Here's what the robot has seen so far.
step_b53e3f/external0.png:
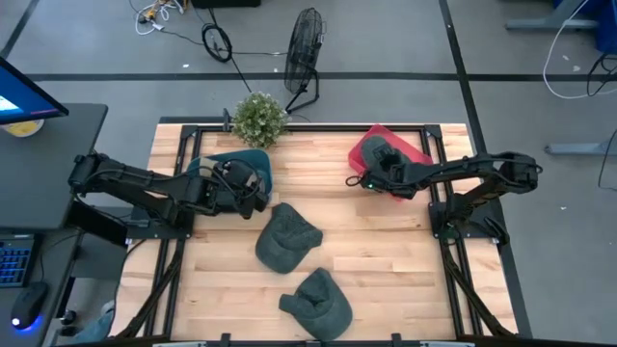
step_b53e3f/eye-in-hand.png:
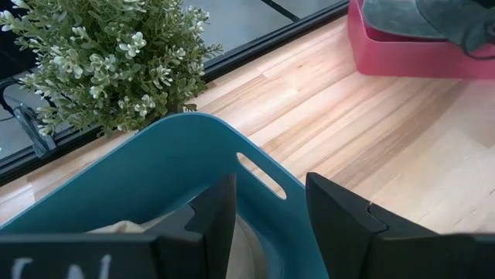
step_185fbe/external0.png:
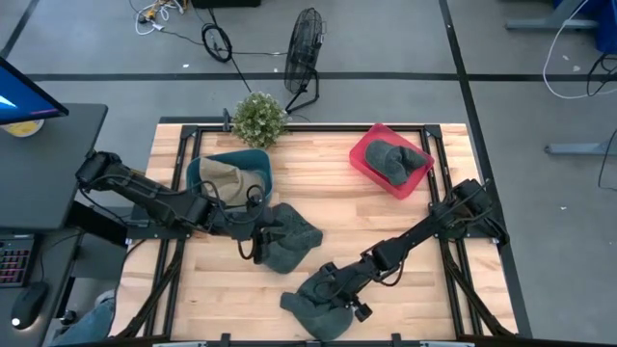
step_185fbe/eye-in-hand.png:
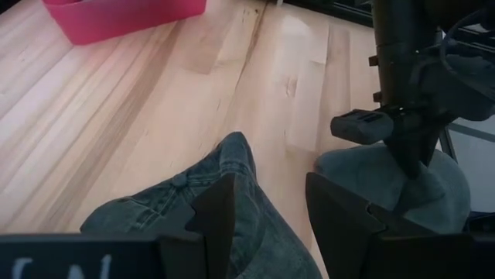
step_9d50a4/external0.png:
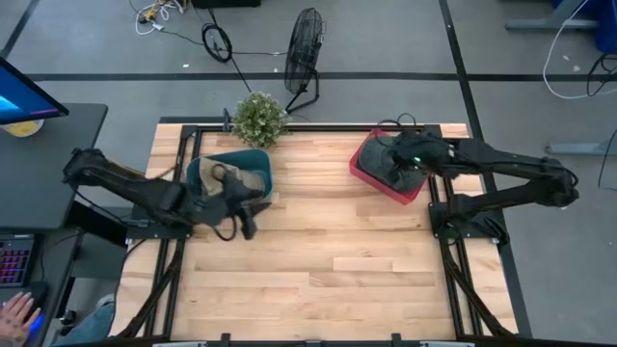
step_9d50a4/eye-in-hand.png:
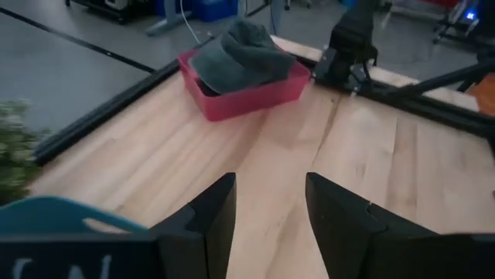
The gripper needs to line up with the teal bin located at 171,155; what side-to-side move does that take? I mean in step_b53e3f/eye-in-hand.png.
For the fingers to line up with the teal bin located at 171,155, the hand should shift 89 millimeters to the left.
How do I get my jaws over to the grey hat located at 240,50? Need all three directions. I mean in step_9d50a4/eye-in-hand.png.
In the tool frame, the grey hat located at 240,50 is offset from the fingertips by 29 millimeters to the left, 56 millimeters up and 433 millimeters forward.
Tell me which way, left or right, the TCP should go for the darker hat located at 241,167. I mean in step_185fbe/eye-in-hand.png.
With the gripper as reference, the darker hat located at 241,167 sits to the left.
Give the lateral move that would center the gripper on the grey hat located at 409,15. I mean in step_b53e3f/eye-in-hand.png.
Lining my fingers up with the grey hat located at 409,15 takes a sideways move of 230 millimeters to the right.
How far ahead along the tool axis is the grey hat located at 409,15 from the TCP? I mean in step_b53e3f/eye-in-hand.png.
Ignoring sideways offset, the grey hat located at 409,15 is ahead of the fingertips along the gripper's pointing direction by 320 millimeters.
